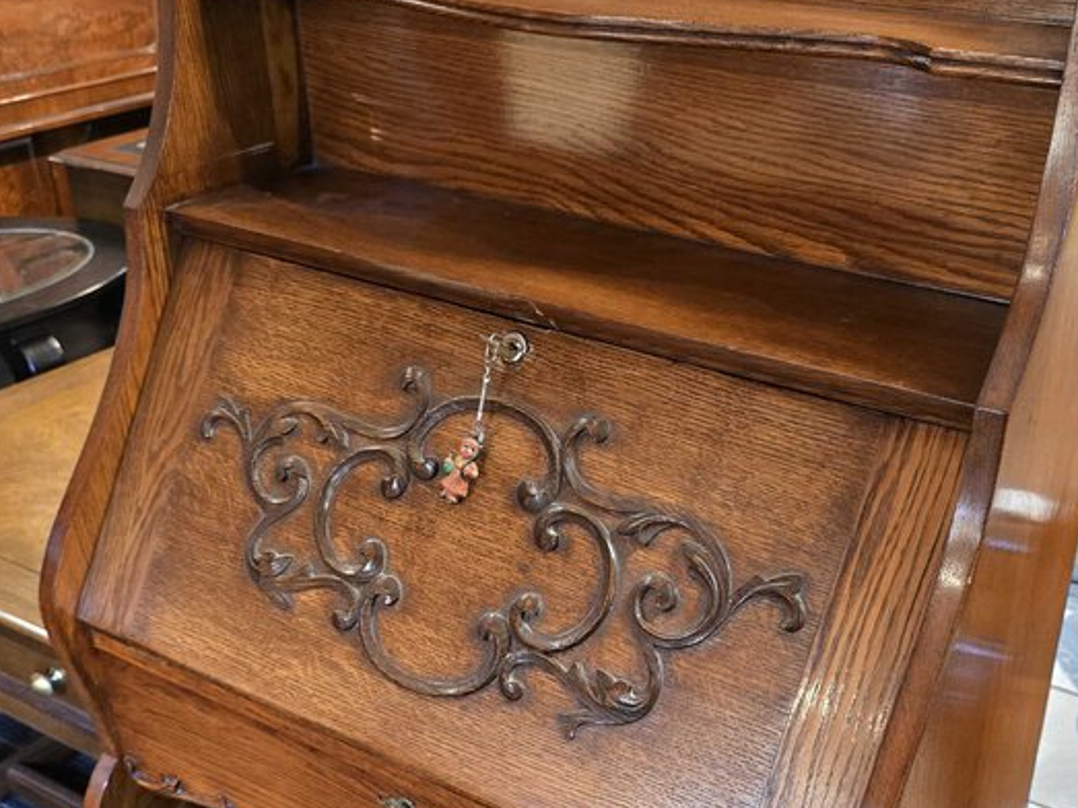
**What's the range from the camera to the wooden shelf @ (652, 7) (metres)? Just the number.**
1.40

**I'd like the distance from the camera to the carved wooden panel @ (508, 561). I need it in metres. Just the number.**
1.52

